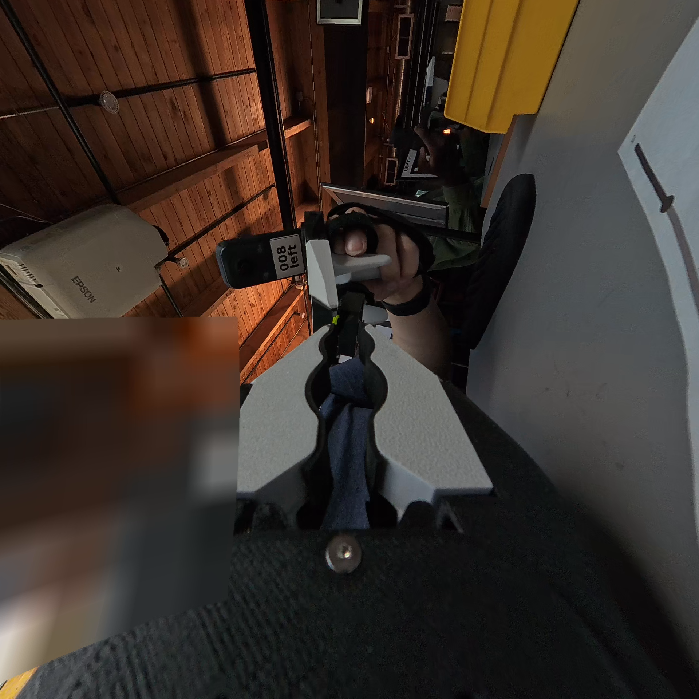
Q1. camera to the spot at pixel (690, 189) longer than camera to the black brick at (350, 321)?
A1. no

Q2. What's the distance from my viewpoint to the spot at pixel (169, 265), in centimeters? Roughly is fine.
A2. 305

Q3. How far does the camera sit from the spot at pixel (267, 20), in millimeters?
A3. 2888

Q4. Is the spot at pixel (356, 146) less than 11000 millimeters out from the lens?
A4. yes

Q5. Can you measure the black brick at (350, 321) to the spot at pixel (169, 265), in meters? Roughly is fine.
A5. 3.55

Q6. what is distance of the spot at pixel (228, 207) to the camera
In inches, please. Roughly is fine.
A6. 145

